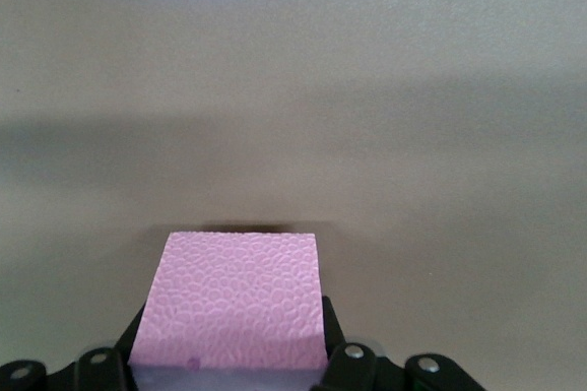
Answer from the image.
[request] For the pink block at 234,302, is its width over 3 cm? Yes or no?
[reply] yes
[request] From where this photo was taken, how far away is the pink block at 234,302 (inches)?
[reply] 5.0 in
